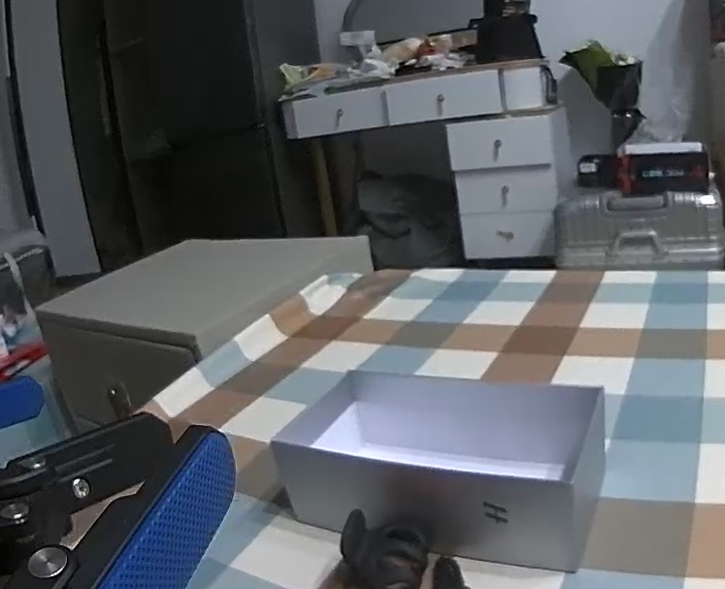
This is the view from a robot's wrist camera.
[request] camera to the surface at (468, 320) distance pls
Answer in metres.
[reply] ~0.639 m
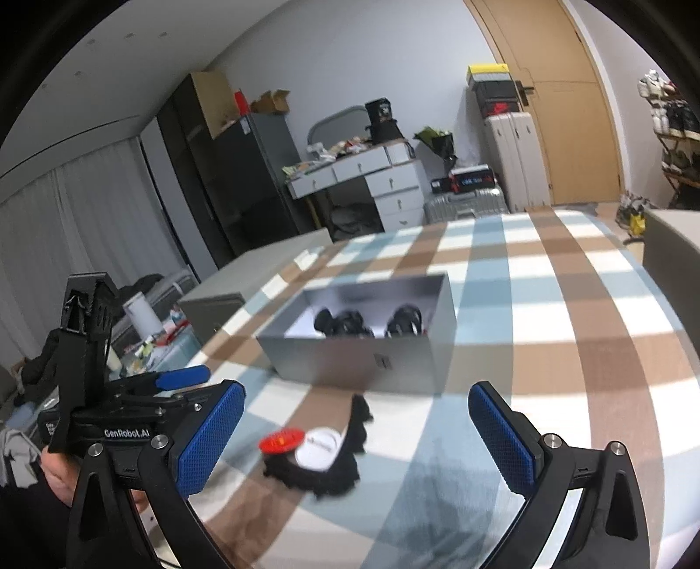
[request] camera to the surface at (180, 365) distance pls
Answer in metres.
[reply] ~0.770 m
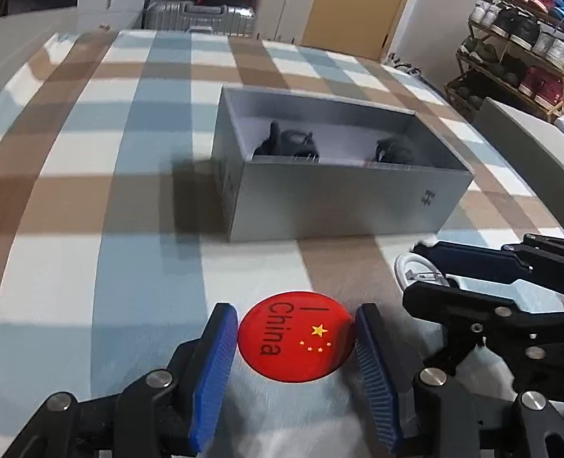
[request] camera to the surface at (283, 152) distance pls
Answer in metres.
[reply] ~0.250 m
